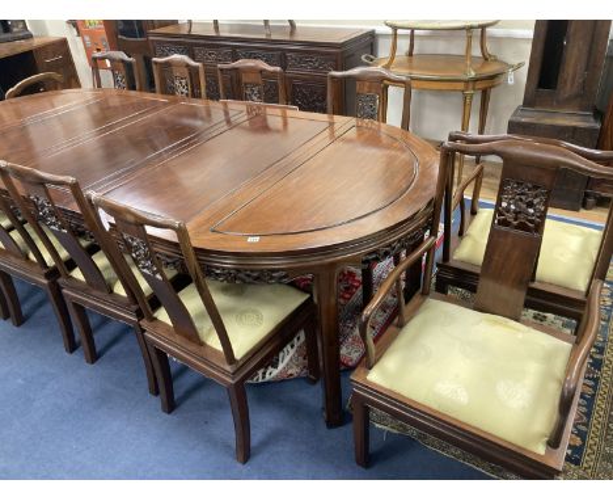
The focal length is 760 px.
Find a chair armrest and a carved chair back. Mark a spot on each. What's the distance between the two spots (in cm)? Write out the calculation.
Chair armrest: at (578, 360), depth ≈ 182.8 cm
Carved chair back: at (155, 268), depth ≈ 214.9 cm
Offset across the image ≈ 110.3 cm
Depth offset = 214.9 - 182.8 = 32.1 cm
Distance = √(offset across the image² + depth offset²) = √(110.3² + 32.1²) = 114.9 cm
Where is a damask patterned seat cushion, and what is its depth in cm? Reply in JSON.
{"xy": [478, 370], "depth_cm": 208.7}
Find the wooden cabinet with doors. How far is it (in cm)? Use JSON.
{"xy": [274, 51], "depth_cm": 439.5}
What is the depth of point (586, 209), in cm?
372.2
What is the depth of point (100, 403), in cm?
272.3
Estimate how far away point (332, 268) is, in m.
2.200
